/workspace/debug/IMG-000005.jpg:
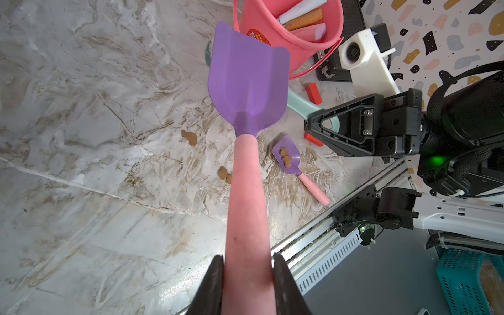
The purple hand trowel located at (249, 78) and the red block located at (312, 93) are 43.4 centimetres apart.
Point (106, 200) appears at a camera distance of 31.4 centimetres.
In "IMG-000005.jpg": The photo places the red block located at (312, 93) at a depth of 52.3 centimetres.
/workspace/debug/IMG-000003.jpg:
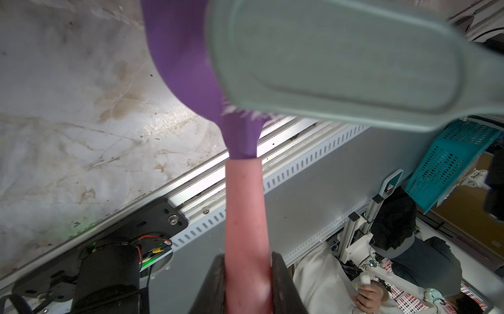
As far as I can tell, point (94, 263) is 22.1 centimetres from the camera.
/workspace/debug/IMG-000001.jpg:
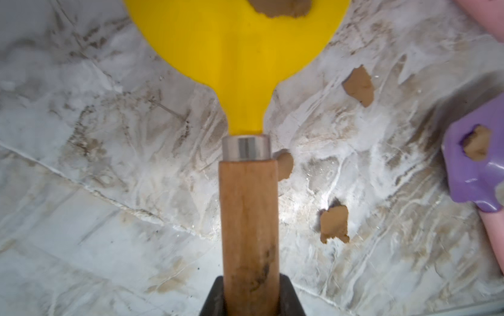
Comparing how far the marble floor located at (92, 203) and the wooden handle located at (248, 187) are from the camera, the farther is the marble floor.
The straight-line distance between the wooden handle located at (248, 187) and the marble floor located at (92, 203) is 19.5 centimetres.
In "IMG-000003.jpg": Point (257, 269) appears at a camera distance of 7.4 centimetres.
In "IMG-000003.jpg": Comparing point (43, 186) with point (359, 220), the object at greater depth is point (359, 220).
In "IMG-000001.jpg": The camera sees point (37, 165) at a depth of 18.1 centimetres.
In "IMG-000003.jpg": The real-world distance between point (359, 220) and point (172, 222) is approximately 65.2 centimetres.
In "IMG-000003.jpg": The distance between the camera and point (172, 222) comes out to 25.7 centimetres.
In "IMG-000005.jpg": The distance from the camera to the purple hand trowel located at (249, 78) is 15.3 centimetres.
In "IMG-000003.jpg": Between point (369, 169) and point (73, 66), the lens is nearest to point (73, 66).
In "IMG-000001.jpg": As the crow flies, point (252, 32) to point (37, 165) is 22.6 centimetres.
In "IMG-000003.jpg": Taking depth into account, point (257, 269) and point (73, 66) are 19.2 centimetres apart.
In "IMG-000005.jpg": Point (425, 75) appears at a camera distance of 54.5 centimetres.
